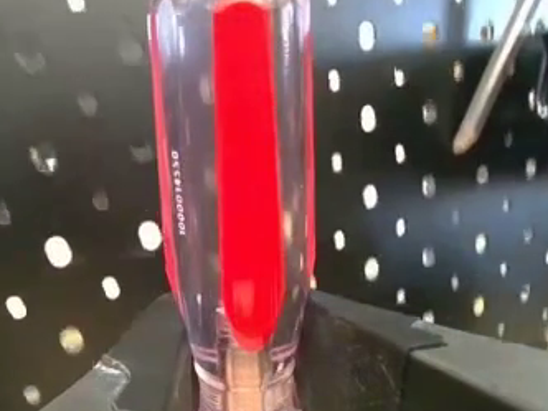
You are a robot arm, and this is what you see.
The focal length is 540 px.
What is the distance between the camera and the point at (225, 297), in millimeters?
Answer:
The point at (225, 297) sits about 78 millimeters away.
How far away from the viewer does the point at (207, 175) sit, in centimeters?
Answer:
Depth: 7.4 centimeters.
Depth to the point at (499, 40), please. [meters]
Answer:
The camera is 0.196 meters from the point at (499, 40).
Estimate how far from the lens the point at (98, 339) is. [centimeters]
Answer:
Roughly 14.3 centimeters.
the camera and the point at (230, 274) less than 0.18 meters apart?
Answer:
Yes
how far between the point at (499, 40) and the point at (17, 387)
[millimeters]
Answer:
It comes to 190 millimeters.
